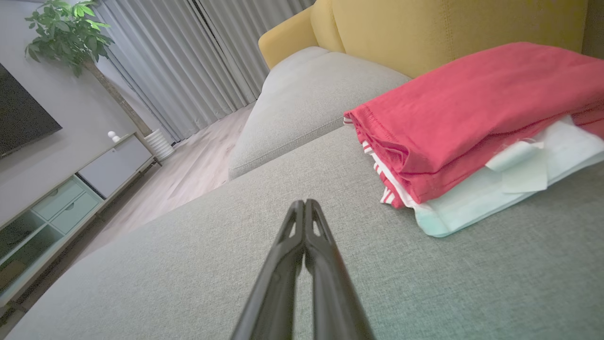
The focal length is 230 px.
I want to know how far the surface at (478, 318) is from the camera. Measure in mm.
123 mm
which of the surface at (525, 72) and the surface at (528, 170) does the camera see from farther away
the surface at (525, 72)
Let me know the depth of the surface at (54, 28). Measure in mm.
2143 mm
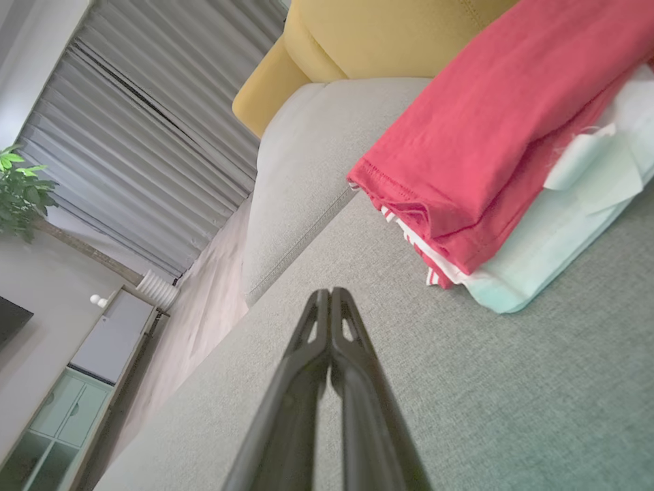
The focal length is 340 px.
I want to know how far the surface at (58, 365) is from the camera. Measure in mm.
2300 mm
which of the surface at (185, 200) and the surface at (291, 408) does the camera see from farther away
the surface at (185, 200)
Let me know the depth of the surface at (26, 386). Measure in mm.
2051 mm
